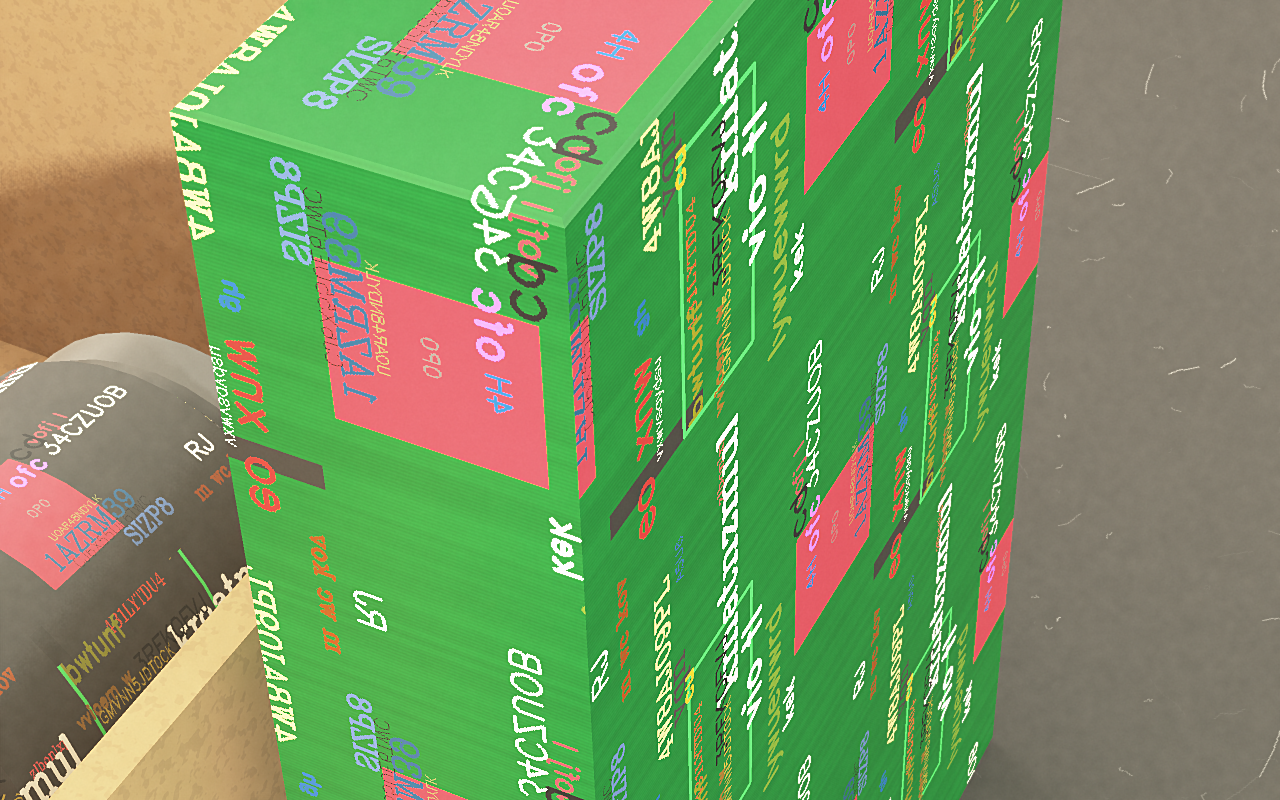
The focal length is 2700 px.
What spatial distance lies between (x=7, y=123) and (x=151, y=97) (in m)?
0.052

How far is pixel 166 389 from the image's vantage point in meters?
0.513

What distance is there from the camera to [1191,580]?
647 millimetres

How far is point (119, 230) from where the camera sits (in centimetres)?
66.6

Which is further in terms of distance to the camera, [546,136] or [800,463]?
[800,463]

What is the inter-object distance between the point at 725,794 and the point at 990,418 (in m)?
0.121

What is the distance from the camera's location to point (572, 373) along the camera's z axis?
12.69 inches

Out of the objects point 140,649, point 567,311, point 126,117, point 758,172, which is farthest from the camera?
point 126,117

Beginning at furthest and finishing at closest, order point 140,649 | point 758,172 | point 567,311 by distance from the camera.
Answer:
point 140,649 → point 758,172 → point 567,311

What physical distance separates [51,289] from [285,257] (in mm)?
377

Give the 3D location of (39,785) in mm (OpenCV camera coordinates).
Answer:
(-99, 64, 445)

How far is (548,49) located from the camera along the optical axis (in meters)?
0.333

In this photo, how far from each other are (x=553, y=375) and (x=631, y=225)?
0.067ft

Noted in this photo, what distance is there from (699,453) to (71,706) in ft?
0.458

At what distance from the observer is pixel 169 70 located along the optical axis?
621 mm

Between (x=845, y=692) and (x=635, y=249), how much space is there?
0.172 metres

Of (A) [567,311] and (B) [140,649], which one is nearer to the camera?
(A) [567,311]

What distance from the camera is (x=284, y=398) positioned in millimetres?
351

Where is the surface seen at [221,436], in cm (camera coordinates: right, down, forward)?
(-7.8, 0.7, 50.3)

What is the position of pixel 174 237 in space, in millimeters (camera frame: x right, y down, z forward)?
(-113, -40, 658)

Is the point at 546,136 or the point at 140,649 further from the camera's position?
the point at 140,649

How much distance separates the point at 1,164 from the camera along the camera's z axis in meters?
0.673

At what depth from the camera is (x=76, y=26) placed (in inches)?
24.68
